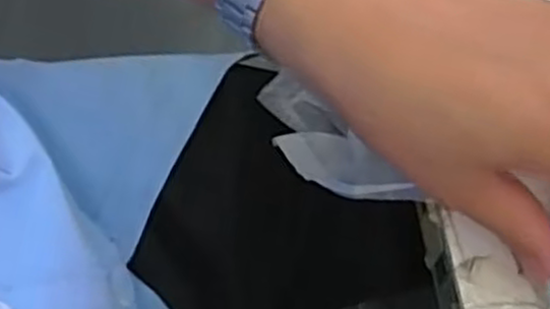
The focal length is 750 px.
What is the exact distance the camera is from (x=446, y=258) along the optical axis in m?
0.330

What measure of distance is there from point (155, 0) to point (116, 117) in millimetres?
123

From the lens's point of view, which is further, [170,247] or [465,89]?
[170,247]

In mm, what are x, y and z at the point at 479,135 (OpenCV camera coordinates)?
(71, -7, 258)

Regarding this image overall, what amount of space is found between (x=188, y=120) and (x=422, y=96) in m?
0.215

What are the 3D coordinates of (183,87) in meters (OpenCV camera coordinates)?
(-0.056, -0.041, 0.466)

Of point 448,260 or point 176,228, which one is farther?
point 176,228

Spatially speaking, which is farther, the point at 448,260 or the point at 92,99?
the point at 92,99

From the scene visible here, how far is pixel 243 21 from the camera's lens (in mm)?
296

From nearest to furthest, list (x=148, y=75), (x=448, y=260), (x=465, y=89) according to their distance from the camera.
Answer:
(x=465, y=89) < (x=448, y=260) < (x=148, y=75)

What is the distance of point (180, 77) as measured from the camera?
1.556 feet

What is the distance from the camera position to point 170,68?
1.594 ft

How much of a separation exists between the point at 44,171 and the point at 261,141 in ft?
0.608

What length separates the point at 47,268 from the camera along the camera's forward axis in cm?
27.8

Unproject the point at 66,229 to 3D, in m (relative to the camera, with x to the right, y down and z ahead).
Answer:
(-0.080, 0.029, 0.292)

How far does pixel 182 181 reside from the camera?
0.425 meters

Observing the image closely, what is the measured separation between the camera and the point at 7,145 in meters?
0.273

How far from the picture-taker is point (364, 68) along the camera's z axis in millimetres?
266

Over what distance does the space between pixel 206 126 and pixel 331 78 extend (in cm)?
18.6

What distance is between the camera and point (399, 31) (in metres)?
0.259

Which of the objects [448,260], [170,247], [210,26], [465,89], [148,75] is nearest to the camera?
[465,89]

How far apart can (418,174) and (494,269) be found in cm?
7.4
